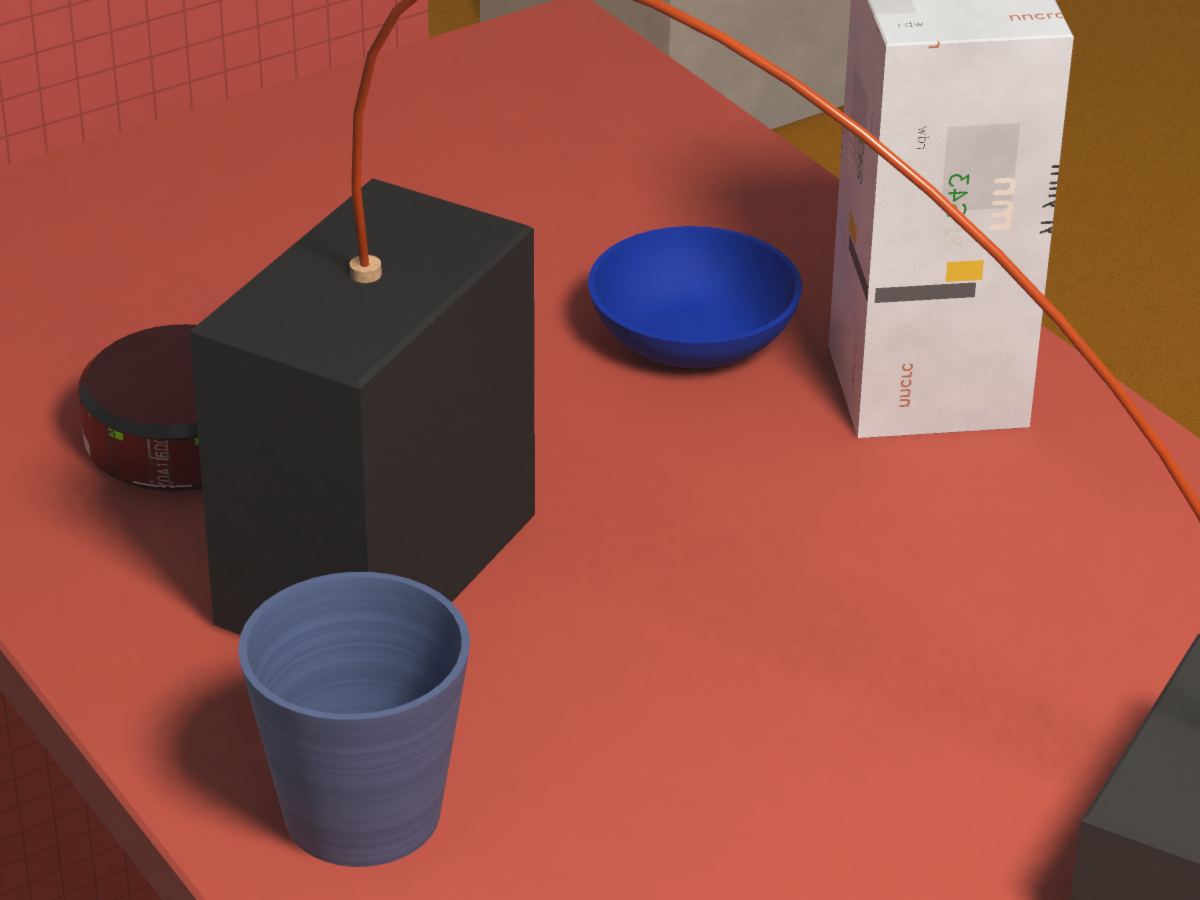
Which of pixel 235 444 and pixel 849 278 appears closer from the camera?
pixel 235 444

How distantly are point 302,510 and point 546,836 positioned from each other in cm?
15.7

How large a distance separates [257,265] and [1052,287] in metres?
1.74

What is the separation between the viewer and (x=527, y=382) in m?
1.27

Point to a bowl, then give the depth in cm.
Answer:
[694, 294], 144.7 cm

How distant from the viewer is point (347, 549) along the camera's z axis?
1.19m

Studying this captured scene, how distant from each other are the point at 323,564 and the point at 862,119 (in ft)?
1.00

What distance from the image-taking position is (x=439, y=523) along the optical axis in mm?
1233

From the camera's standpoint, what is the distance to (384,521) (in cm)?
118.9

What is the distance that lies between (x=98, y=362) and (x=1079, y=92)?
2.23 meters

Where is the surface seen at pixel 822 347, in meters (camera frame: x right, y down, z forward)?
(0.103, -0.047, 1.422)

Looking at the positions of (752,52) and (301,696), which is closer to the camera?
(752,52)

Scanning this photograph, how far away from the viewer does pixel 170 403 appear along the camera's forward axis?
4.332 feet

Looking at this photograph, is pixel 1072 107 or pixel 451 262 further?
pixel 1072 107

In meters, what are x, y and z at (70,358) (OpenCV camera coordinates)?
(-0.242, -0.042, 1.409)

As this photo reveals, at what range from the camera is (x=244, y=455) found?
118.9 cm

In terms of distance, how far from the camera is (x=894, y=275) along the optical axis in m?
1.31

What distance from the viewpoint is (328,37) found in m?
1.86
